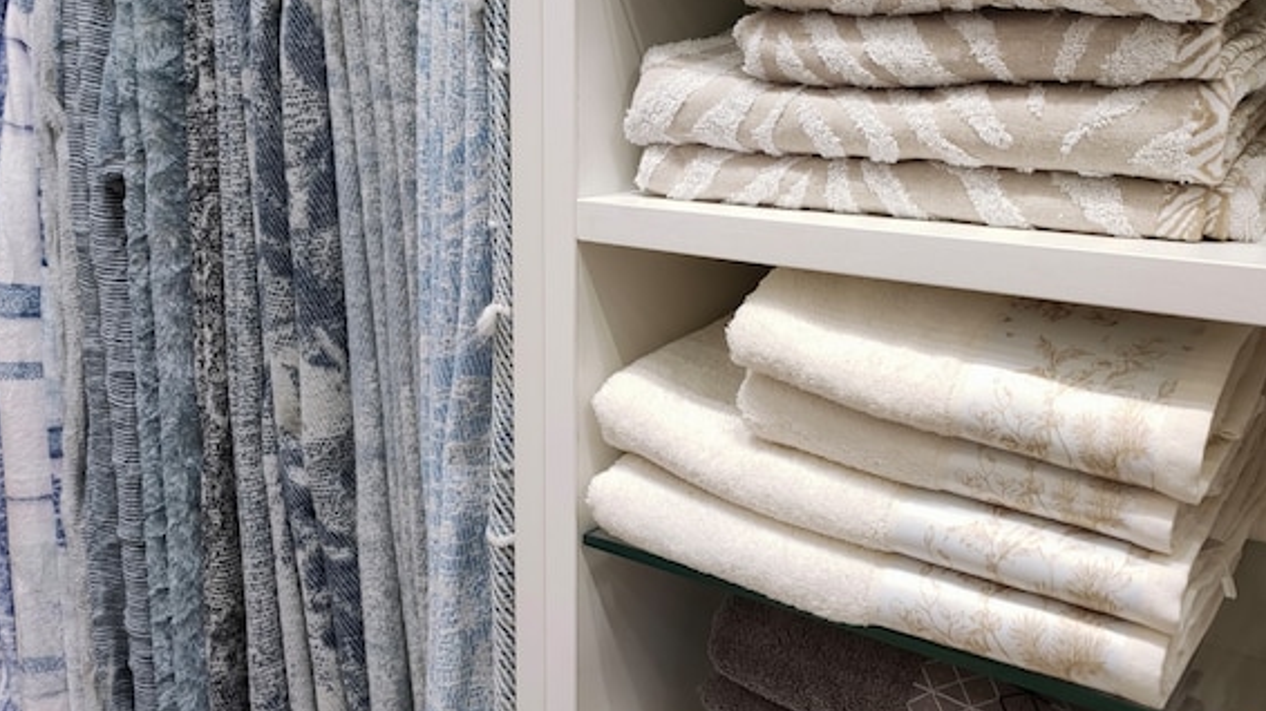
1. Estimate the distance that separates the surface at [312, 660] and the stack of folded towels at [1000, 59].
A: 13 cm B: 74 cm C: 23 cm D: 41 cm
B
2. Estimate the distance that separates the folded towel at [960, 115] and the surface at [1070, 202].
A: 12 cm B: 8 cm
B
3. Estimate the distance that separates the surface at [792, 298] and the surface at [882, 510].
A: 26 cm B: 14 cm C: 86 cm D: 47 cm
B
4. Depth of the surface at [312, 660] from the viewer?
A: 132 cm B: 68 cm
A
5. Please report the distance between the lens and the stack of folded towels at [1000, 59].
A: 180 cm B: 95 cm
B
